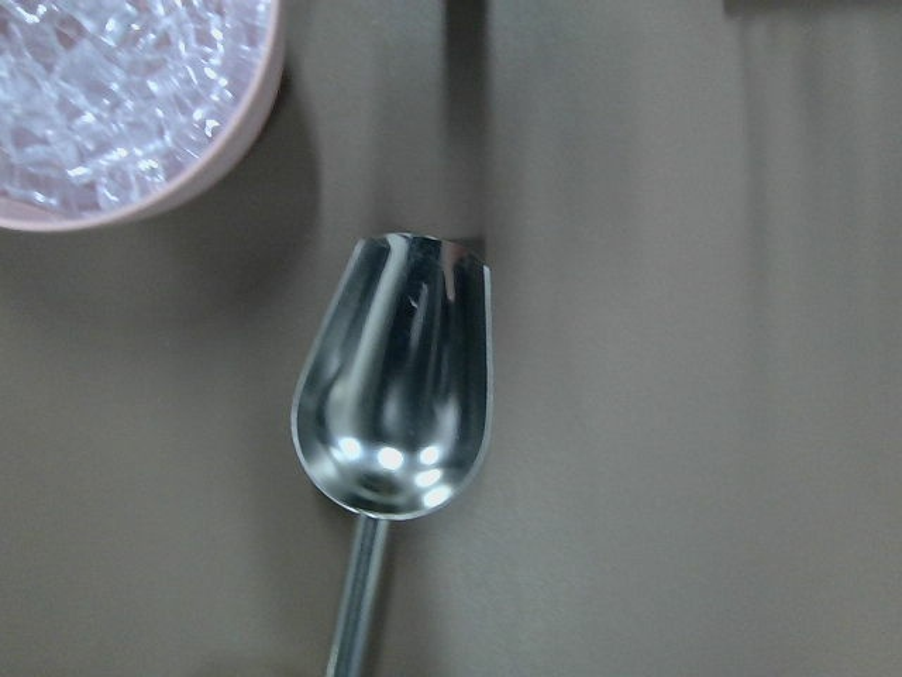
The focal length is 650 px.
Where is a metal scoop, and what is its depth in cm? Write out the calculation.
Pixel: (392, 398)
Edges: (299, 455), (482, 455)
Size in the image = 482 - 299 = 183 px
Real size: about 9.2 cm
Distance = focal length * real size / size in the image = 650 * 9.2 / 183 = 32.7 cm
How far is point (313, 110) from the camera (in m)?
0.358
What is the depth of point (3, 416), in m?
0.366
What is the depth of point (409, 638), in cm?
36.4
